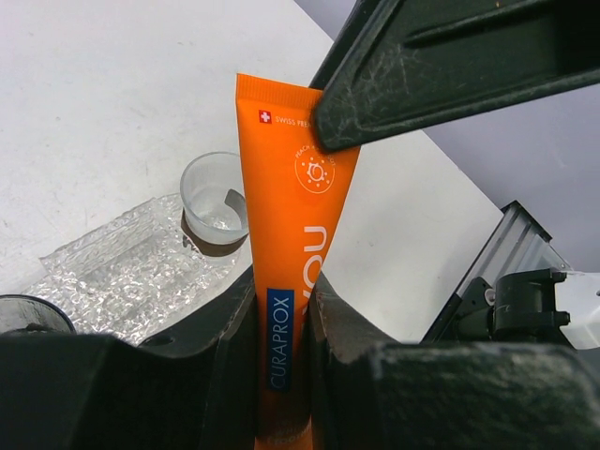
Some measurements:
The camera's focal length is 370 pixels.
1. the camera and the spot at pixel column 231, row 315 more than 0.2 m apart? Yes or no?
no
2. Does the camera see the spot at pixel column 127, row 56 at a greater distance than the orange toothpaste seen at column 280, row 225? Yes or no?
yes
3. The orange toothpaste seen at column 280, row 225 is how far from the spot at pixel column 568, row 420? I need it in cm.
approx 8 cm
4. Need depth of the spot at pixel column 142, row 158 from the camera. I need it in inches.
The camera is 17 in from the spot at pixel column 142, row 158.
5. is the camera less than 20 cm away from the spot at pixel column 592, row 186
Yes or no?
no
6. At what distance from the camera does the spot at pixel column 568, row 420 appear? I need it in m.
Roughly 0.03 m from the viewpoint.
